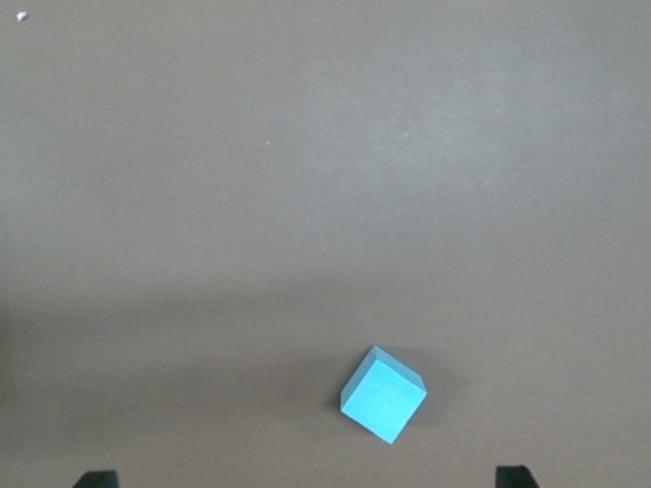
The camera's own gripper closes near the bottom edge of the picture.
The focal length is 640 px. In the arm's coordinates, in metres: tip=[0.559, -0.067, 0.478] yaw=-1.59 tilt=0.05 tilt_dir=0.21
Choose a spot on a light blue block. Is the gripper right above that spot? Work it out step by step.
Light blue block: at (383, 393)
Going straight down, the gripper lands at: (342, 271)
Gap right in the picture ≈ 0.038 m
Gap up in the picture ≈ -0.110 m
Picture right, in the arm's axes = (cos(yaw), sin(yaw)) = (cos(-1.59), sin(-1.59)) = (-0.019, -1.000)
Picture up, in the arm's axes = (-sin(yaw), cos(yaw)) = (1.000, -0.019)
Move = gap right × picture right + gap up × picture up = 0.038 × (-0.019, -1.000) + (-0.110) × (1.000, -0.019) = (-0.111, -0.036) m
Goal = tip + move = (0.559, -0.067) + (-0.111, -0.036) = (0.448, -0.103) m
Distance to move = √((-0.111)² + (-0.036)²) = 0.117 m
Lined up (within 0.02 m)? 0.117 ≥ 0.02, so no
